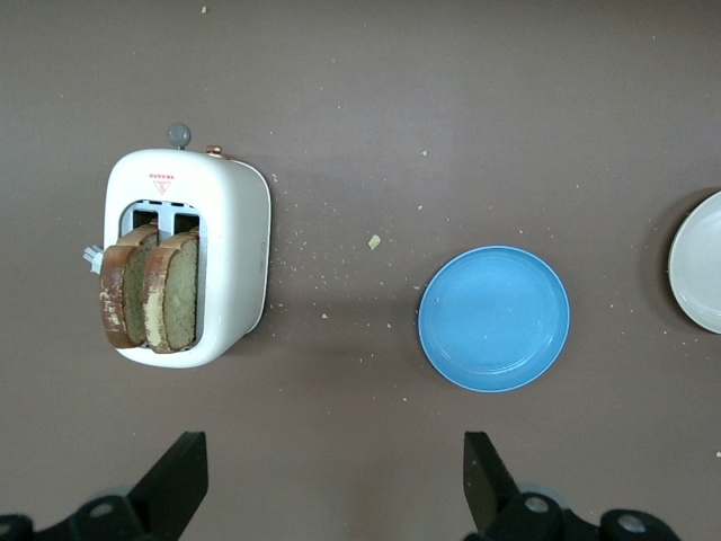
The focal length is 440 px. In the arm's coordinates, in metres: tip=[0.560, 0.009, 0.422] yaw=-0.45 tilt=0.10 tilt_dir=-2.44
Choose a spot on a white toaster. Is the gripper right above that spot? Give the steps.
White toaster: pixel (181, 188)
Spot straight below the gripper: (369, 264)
Offset right in the picture ≈ -0.174 m
Offset up in the picture ≈ 0.100 m
Picture right, in the arm's axes = (cos(yaw), sin(yaw)) = (cos(-0.45), sin(-0.45)) = (0.900, -0.435)
Picture up, in the arm's axes = (-sin(yaw), cos(yaw)) = (0.435, 0.900)
Move = offset right × picture right + offset up × picture up = -0.174 × (0.900, -0.435) + 0.100 × (0.435, 0.900) = (-0.113, 0.166) m
New position = tip + move = (0.560, 0.009) + (-0.113, 0.166) = (0.447, 0.175) m
Length of the move = √((-0.113)² + 0.166²) = 0.201 m
Lined up (within 0.02 m)? 0.201 ≥ 0.02, so no
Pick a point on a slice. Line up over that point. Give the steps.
Slice: pixel (124, 258)
Spot straight below the gripper: (369, 264)
Offset right in the picture ≈ -0.204 m
Offset up in the picture ≈ 0.041 m
Picture right, in the arm's axes = (cos(yaw), sin(yaw)) = (cos(-0.45), sin(-0.45)) = (0.900, -0.435)
Picture up, in the arm's axes = (-sin(yaw), cos(yaw)) = (0.435, 0.900)
Move = offset right × picture right + offset up × picture up = -0.204 × (0.900, -0.435) + 0.041 × (0.435, 0.900) = (-0.166, 0.126) m
New position = tip + move = (0.560, 0.009) + (-0.166, 0.126) = (0.394, 0.135) m
Length of the move = √((-0.166)² + 0.126²) = 0.208 m
Already lined up (within 0.02 m)? 0.208 ≥ 0.02, so no
